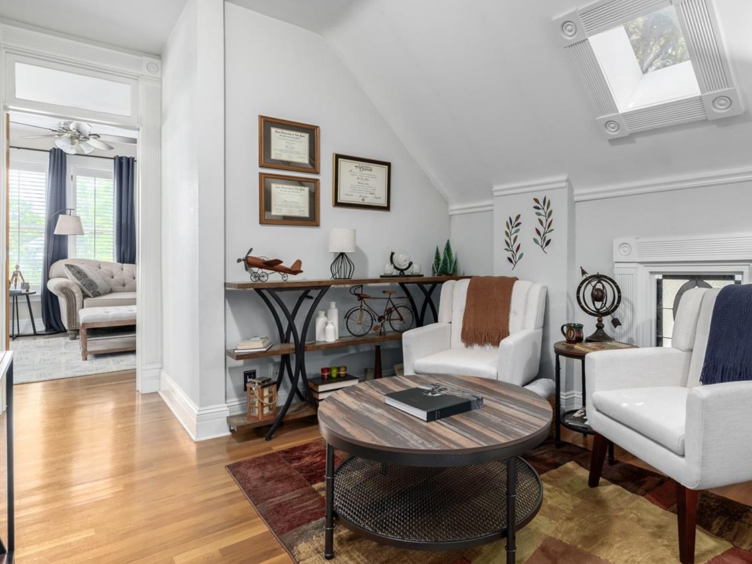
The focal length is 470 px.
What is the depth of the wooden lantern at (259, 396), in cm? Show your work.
Opposite edges: (261, 378), (261, 420)
True size ≈ 25.0 cm
Apparent size = 420 - 378 = 42 px
Depth = focal length * true size / apparent size = 470 * 25.0 / 42 = 279.8 cm
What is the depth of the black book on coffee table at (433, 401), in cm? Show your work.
Opposite edges: (391, 406), (477, 395)
True size ≈ 34.0 cm
Apparent size = sqrt((477 - 391)^2 + (406 - 395)^2) = 87 px
Depth = focal length * true size / apparent size = 470 * 34.0 / 87 = 183.7 cm
